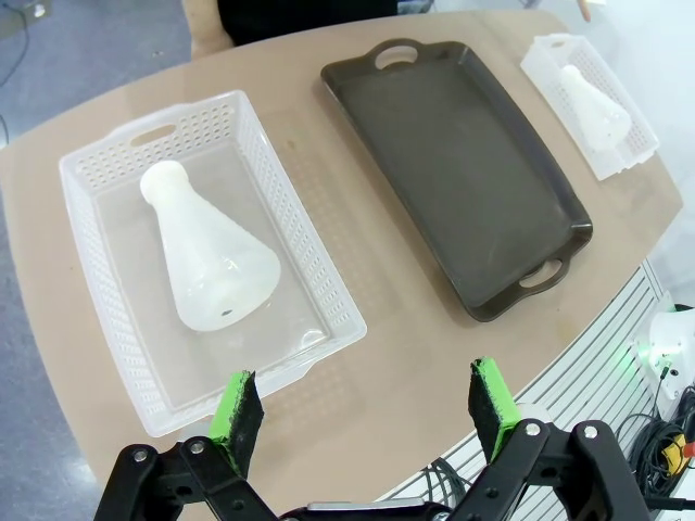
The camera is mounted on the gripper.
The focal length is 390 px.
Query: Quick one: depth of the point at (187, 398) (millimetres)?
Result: Its depth is about 357 millimetres.
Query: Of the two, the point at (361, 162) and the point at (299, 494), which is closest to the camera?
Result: The point at (299, 494) is closest.
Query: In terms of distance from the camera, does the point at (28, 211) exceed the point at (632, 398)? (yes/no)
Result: no
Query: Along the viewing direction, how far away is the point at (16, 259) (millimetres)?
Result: Estimated at 340 millimetres.
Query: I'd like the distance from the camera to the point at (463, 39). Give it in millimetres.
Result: 608 millimetres.
